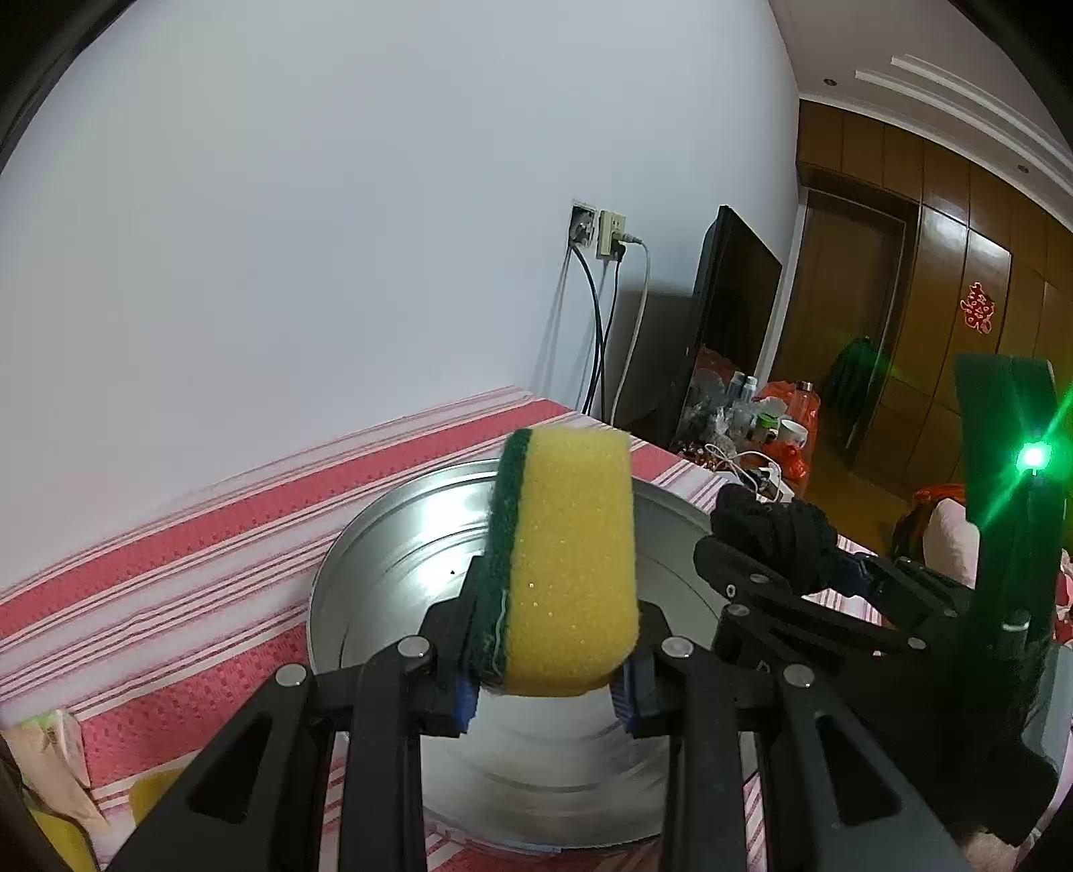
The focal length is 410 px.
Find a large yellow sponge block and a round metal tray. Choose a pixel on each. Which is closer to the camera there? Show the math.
Large yellow sponge block: pixel (571, 622), depth ≈ 7.4 cm
Round metal tray: pixel (538, 773), depth ≈ 16.6 cm
Depths: 7.4 < 16.6
Answer: large yellow sponge block
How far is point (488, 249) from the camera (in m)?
0.501
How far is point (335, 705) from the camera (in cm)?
6.2
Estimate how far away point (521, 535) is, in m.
0.084
